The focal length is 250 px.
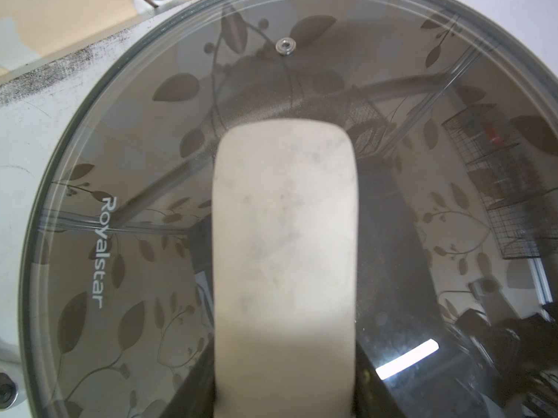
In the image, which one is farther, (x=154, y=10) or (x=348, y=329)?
(x=154, y=10)

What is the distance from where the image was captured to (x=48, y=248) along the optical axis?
5.48 inches

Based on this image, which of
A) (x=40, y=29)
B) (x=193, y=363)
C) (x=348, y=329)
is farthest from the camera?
(x=40, y=29)

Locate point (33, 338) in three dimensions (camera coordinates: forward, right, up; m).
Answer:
(0.129, -0.125, -0.062)

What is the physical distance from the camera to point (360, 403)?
0.228 feet

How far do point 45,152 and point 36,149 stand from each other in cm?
1.1

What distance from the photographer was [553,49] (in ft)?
0.723

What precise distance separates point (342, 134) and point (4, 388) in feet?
1.082

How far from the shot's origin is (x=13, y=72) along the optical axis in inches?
11.39

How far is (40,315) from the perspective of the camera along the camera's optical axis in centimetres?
13.2

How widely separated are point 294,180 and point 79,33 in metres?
0.374

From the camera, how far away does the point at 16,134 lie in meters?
0.273

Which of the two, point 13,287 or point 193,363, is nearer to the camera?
point 193,363

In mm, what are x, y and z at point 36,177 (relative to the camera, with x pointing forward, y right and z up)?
(262, -251, 31)

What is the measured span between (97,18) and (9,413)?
383 mm

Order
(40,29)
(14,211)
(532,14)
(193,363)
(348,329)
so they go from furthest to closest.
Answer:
(40,29), (14,211), (532,14), (193,363), (348,329)

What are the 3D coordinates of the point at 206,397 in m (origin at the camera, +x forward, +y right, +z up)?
(0.069, -0.020, -0.049)

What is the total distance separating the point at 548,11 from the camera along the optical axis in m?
0.226

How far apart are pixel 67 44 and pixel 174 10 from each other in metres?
0.140

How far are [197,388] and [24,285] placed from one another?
12.7 cm

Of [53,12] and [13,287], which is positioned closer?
[13,287]

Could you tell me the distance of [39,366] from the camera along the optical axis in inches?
4.97

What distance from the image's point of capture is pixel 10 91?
283 millimetres
